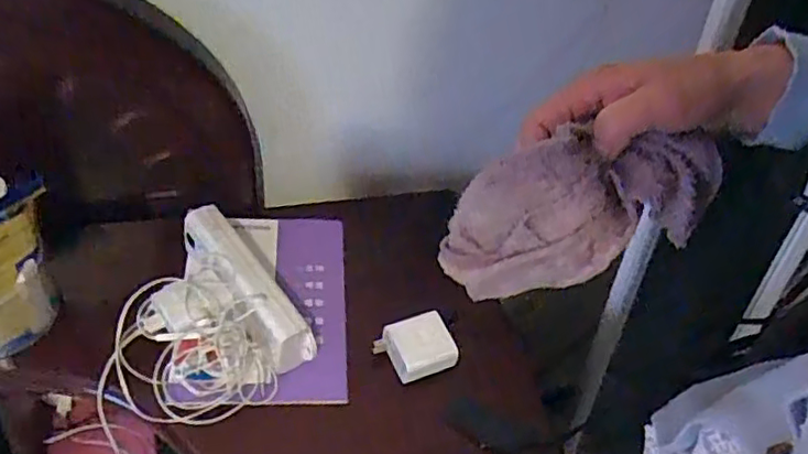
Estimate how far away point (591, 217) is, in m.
0.368
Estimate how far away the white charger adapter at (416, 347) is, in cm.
62.7
